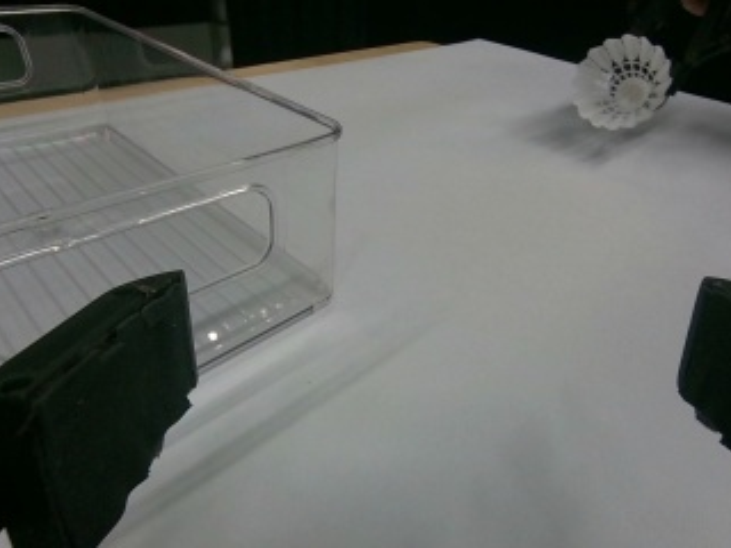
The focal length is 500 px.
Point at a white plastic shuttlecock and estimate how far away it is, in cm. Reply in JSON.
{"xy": [624, 81], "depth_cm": 37.5}
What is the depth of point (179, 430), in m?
0.164
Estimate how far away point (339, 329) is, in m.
0.209
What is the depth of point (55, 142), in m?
0.327
